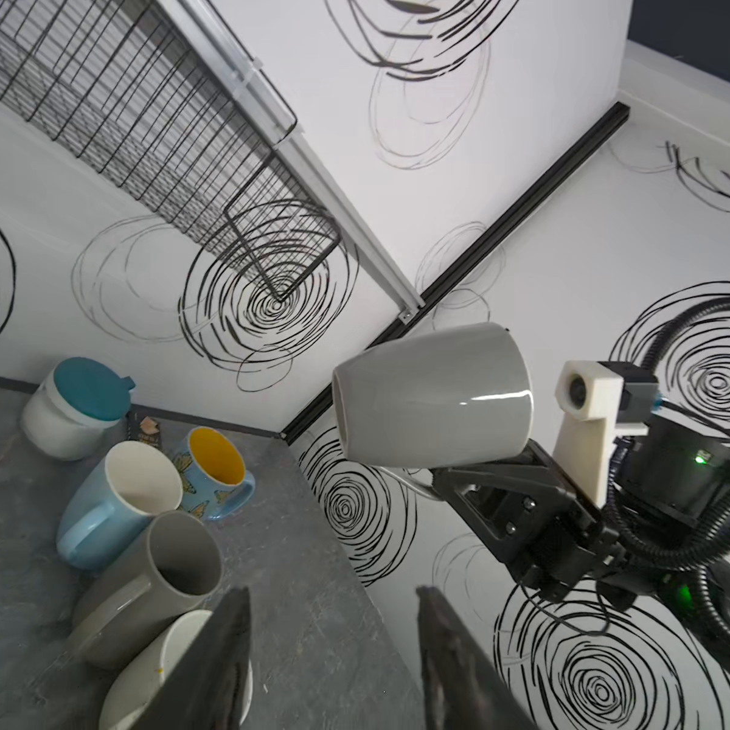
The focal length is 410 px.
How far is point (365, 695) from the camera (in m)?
0.58
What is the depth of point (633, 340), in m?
0.71
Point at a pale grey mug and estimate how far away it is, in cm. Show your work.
Location: (142, 584)
Edges: (111, 563), (171, 622)
Span in the image = √((171 - 111)² + (622 - 563)²) = 84 px
Physical span ≈ 7.1 cm
Depth = focal length × physical span / span in the image = 410 × 7.1 / 84 = 34.7 cm
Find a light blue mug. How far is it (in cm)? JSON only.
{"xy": [129, 488], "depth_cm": 39.2}
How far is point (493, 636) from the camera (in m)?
0.71
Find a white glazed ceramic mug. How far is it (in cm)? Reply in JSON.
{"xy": [134, 690], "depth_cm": 30.6}
